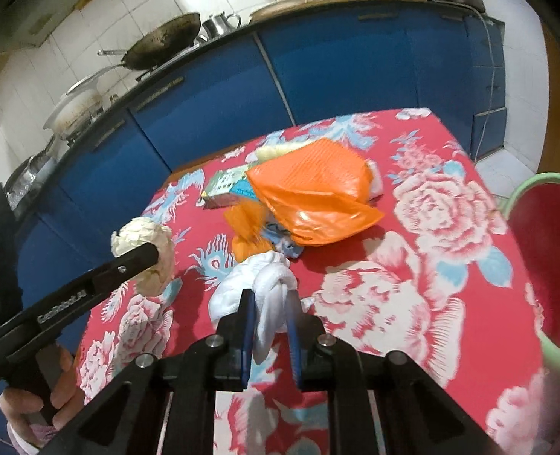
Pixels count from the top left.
Guess how far the loose orange bag at (309,191) is from the lens.

0.170 m

Which one is less deep in the scene, the tabletop at (440,289) or the ball at (139,233)?

the tabletop

How far from the camera would you say the knotted white bag at (260,285) is?

0.117 m

In this picture, how far from the camera is pixel (139,64)?

0.529 m

Distance from camera to pixel (137,149) minus distance to pixel (356,132): what is it?

0.217 m

Can you tell how far pixel (413,176) is from the camera?

0.219 m

